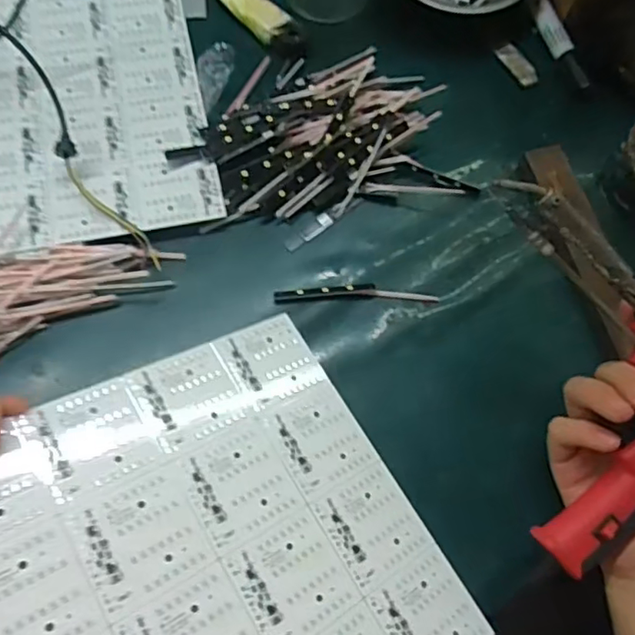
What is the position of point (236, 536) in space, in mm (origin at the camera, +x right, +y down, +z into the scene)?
(-42, 115, 305)

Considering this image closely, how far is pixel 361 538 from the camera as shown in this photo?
12.89 inches

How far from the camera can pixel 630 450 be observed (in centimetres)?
30.9

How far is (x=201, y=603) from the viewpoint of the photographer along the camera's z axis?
283 mm

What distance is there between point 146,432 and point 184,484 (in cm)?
3.5

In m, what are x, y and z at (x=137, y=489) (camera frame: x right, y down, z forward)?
(-0.092, 0.088, 0.301)

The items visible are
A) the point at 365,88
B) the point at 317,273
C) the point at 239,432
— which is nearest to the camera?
the point at 239,432

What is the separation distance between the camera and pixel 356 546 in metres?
0.323

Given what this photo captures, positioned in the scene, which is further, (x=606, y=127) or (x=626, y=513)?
(x=606, y=127)

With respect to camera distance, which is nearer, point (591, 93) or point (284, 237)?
point (284, 237)

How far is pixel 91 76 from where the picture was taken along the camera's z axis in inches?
17.51

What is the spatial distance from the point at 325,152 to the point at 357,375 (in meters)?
0.159

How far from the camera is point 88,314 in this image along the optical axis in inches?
15.14

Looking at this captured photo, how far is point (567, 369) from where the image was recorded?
0.383 metres

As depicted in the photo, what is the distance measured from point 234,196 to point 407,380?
17.4cm

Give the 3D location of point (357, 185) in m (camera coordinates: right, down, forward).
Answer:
(0.029, -0.095, 0.425)

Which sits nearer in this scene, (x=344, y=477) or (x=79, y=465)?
(x=79, y=465)

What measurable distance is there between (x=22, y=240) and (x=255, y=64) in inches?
8.77

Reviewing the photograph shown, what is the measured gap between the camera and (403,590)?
319 millimetres

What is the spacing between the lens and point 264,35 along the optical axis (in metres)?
0.471

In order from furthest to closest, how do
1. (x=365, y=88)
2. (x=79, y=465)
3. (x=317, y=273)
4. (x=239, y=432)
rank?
(x=365, y=88) > (x=317, y=273) > (x=239, y=432) > (x=79, y=465)

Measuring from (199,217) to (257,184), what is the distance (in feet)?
0.154

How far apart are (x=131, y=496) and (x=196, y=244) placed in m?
0.181
